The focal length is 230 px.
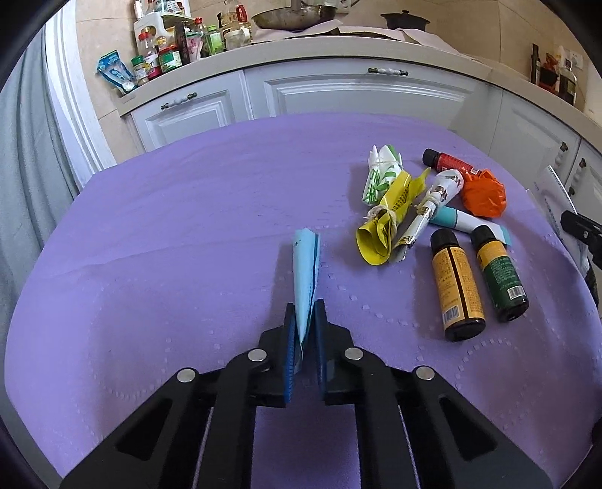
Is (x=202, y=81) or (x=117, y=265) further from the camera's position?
(x=202, y=81)

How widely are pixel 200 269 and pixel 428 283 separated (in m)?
0.152

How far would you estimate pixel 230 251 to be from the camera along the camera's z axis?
0.160 meters

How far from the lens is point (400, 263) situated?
0.138 meters

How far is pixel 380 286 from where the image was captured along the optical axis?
0.424 ft

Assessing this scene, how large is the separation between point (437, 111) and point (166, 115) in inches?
33.14

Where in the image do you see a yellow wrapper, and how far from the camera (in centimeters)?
(388,218), 13.5 centimeters

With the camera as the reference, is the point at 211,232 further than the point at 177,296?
Yes

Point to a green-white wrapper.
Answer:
[380,175]

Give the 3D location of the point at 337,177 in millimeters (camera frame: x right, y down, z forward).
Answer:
(31, -72, 210)

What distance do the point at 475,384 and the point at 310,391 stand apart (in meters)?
0.088

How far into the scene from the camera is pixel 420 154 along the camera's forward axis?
23.6 centimetres

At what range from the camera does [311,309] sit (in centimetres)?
11.4

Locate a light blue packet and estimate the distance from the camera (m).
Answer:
(306, 263), 0.126 m

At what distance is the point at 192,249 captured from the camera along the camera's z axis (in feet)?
0.544

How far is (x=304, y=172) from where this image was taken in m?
0.221

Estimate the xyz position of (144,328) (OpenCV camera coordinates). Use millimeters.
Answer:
(-108, 51, 123)

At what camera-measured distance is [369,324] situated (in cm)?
11.5

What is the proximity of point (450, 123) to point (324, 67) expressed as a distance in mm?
457

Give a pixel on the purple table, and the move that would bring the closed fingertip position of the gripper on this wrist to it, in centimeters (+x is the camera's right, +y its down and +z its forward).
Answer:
(169,233), offset (-12.1, -5.2, 5.2)

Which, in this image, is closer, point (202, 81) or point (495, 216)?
point (495, 216)
